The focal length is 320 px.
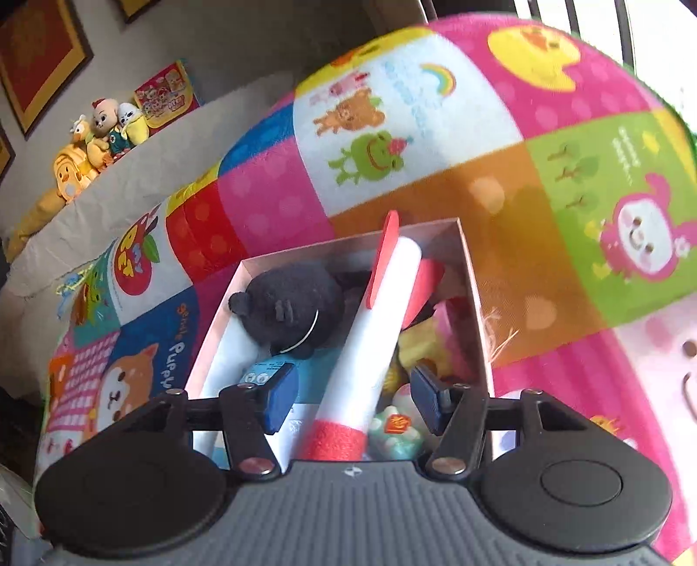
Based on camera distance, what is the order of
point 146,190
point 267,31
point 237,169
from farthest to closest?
point 146,190
point 267,31
point 237,169

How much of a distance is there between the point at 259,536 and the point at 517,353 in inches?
8.74

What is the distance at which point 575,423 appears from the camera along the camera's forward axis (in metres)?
0.07

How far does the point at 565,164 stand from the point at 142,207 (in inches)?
46.65

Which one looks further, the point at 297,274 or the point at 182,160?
the point at 182,160

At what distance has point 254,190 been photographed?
30.6cm

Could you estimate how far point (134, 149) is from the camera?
2.713 feet

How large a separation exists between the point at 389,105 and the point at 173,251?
30.6cm

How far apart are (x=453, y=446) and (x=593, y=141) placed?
256mm

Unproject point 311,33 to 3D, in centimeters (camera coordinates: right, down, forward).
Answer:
(-12.6, -80.1, 75.8)

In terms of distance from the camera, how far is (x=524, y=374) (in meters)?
0.20

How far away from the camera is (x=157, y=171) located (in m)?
0.86

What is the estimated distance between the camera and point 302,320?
8.38 inches

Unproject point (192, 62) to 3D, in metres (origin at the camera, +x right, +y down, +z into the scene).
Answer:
(-0.546, -0.786, 0.800)

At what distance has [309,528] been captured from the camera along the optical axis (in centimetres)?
4.0

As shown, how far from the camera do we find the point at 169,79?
82.6cm

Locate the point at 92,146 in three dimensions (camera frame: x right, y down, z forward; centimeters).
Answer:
(-110.7, -62.3, 94.1)

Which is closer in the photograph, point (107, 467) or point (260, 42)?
point (107, 467)

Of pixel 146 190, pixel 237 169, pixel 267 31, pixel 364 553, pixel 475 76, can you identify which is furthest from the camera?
pixel 146 190

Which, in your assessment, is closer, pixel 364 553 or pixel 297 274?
pixel 364 553

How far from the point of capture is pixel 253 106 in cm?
74.7

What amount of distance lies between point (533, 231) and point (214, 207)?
1.033 feet

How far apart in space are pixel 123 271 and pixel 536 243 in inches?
20.58
